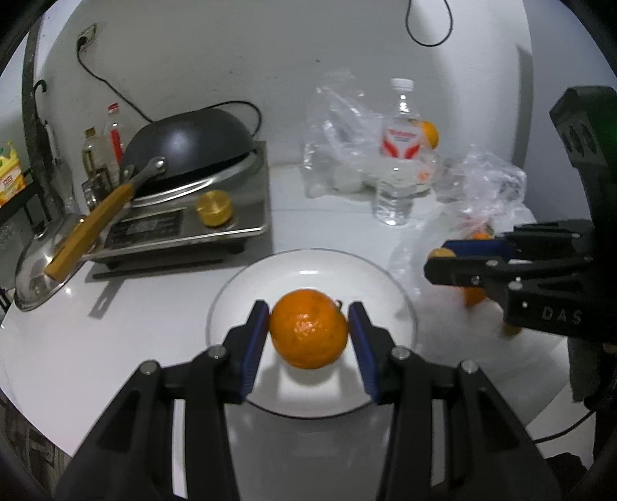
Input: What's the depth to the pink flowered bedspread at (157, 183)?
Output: can't see any pink flowered bedspread
Input: For a 0.02 m opening, is the orange mandarin at (308, 327) narrow enough? Return a boolean.
Output: false
